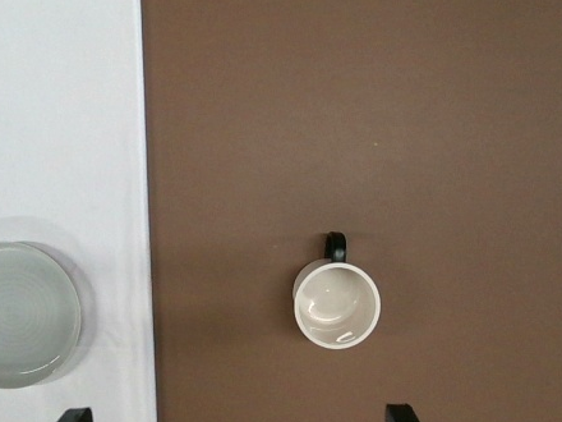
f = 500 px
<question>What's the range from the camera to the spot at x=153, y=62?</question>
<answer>60.5 cm</answer>
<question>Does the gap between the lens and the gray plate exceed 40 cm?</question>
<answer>yes</answer>
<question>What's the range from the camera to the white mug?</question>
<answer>61.3 cm</answer>
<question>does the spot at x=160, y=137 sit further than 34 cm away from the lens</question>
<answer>yes</answer>
